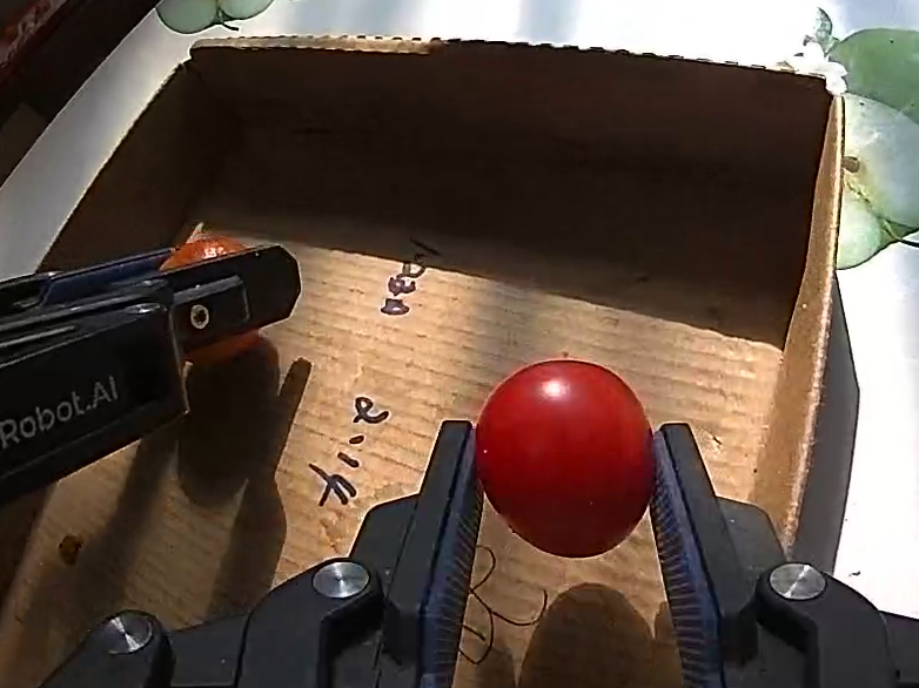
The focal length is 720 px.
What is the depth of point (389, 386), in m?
0.164
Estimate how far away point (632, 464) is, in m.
0.108
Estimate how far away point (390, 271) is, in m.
0.183
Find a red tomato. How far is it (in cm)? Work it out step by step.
Position in the image: (565, 443)
Edge pixels: (476, 459), (651, 459)
Span in pixels = 651 - 476 = 175 px
Real span ≈ 2.7 cm
Depth = focal length · real span / span in pixels = 720 · 2.7 / 175 = 11.1 cm
